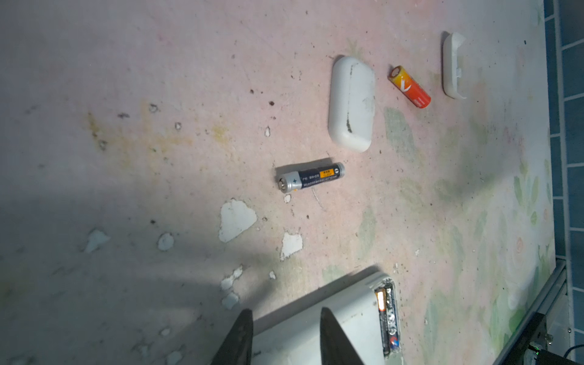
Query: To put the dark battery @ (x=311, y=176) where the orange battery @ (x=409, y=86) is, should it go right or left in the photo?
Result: right
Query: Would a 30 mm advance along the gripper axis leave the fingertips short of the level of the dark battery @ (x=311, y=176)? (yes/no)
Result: yes
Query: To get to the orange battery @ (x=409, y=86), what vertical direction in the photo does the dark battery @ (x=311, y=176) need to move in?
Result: up
